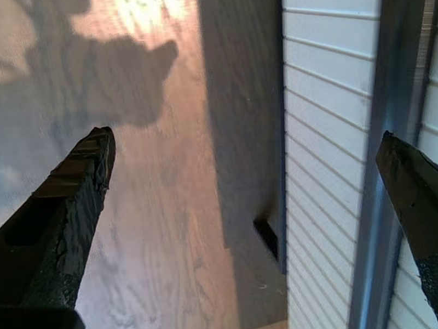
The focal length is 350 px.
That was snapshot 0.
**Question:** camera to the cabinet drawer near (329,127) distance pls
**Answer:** 24.8 centimetres

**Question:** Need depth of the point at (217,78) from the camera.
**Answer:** 41.3 centimetres

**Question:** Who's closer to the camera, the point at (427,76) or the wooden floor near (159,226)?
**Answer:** The point at (427,76)

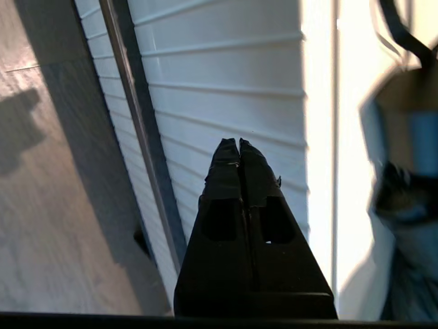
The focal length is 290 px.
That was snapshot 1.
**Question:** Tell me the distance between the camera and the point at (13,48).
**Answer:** 38.5 centimetres

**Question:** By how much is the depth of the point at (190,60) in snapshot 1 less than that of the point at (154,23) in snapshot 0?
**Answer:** 20.4 centimetres

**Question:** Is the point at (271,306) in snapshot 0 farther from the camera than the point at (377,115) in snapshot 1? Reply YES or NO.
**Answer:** YES

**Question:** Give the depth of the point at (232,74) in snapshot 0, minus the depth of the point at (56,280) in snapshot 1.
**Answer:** -7.6 centimetres

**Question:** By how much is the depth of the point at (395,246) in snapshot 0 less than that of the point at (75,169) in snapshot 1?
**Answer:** 27.9 centimetres

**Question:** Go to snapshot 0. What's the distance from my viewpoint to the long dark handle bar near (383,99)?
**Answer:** 16.7 centimetres

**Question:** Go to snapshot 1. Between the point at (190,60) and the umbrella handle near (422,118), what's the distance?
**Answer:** 11.6 centimetres

